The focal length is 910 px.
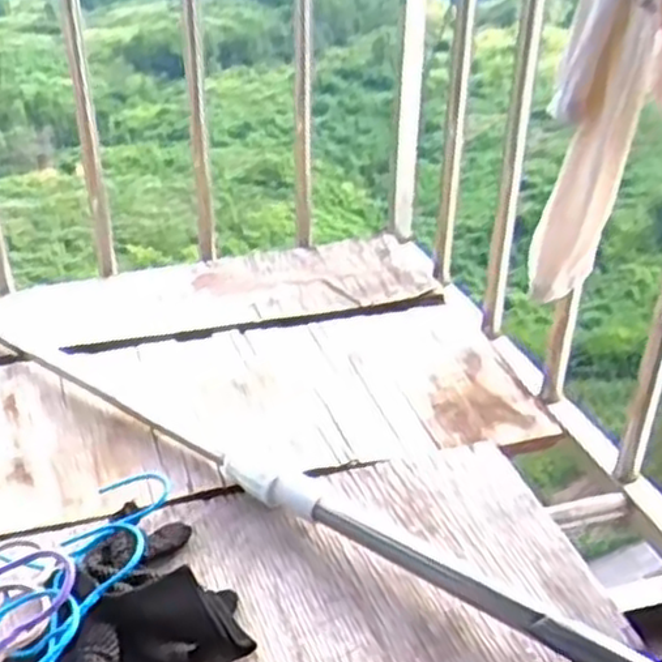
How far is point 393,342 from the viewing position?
0.857 m

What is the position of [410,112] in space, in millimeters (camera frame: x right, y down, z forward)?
(79, -222, 1014)

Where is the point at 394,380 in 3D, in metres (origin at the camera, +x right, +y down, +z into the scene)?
(0.054, 0.046, 0.807)

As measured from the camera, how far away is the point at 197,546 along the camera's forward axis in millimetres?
632

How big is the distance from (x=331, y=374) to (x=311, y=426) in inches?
2.91

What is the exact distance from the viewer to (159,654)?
0.534 meters

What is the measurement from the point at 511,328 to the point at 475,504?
0.252 metres

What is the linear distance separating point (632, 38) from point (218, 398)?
1.327 ft

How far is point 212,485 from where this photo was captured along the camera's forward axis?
0.674 meters

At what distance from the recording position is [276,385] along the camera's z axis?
2.612 feet

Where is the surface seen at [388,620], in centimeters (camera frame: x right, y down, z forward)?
(3.7, 18.6, 57.4)

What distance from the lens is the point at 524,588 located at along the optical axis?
1.962ft

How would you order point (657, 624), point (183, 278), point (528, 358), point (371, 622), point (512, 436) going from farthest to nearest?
point (183, 278)
point (528, 358)
point (512, 436)
point (657, 624)
point (371, 622)

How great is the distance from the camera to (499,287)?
88.1 cm

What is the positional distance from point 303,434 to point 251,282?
28.6 cm

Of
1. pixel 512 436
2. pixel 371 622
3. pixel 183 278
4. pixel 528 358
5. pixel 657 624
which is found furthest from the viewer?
pixel 183 278

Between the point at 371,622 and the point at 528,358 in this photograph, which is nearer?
the point at 371,622

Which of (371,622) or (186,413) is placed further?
(186,413)

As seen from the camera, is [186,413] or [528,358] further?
[528,358]

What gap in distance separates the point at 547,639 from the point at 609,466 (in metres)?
0.233

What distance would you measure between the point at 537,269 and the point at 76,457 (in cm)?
37.7

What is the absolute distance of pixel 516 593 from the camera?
590 millimetres

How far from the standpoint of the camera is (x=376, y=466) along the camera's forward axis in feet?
2.310
